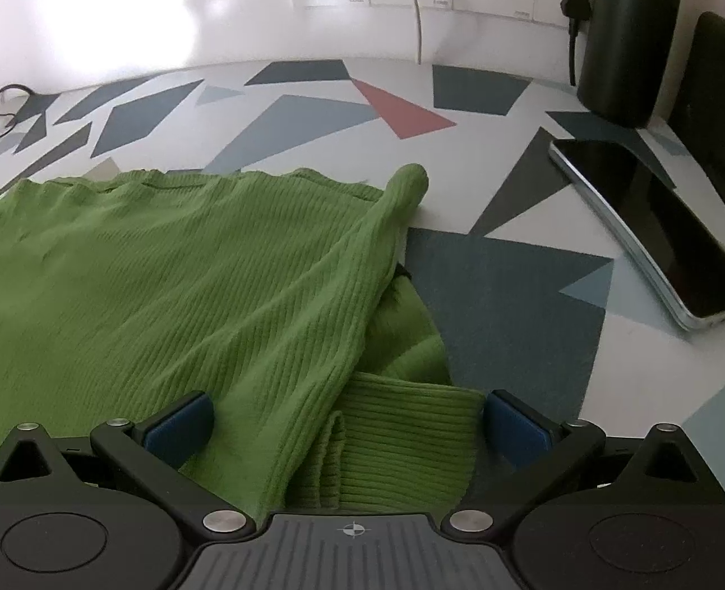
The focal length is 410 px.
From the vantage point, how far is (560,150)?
0.830ft

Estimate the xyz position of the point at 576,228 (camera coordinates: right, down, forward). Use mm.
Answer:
(126, -39, 220)

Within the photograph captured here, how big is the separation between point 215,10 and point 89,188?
0.286 meters

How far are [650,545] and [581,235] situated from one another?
20.6 cm

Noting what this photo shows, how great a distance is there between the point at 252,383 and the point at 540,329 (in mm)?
126

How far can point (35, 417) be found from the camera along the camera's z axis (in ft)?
0.439

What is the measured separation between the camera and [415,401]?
0.415ft

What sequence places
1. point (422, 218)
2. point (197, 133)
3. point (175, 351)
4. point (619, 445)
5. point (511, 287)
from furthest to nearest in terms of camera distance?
point (197, 133)
point (422, 218)
point (511, 287)
point (175, 351)
point (619, 445)

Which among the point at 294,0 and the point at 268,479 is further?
the point at 294,0

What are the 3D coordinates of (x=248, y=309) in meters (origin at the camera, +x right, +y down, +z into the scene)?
(-0.045, 0.006, 0.161)

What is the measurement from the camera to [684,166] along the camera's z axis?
275 millimetres

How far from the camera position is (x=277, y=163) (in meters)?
0.269

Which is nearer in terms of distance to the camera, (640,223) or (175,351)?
(175,351)

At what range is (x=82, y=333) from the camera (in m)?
0.174

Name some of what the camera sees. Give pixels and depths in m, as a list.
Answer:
- dark bottle (632, 14): 0.240 m
- phone (655, 227): 0.201 m
- table (509, 294): 0.190 m

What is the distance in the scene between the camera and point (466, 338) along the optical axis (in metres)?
0.175

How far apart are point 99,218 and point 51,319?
0.081 m

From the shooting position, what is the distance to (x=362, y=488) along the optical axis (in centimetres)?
11.7
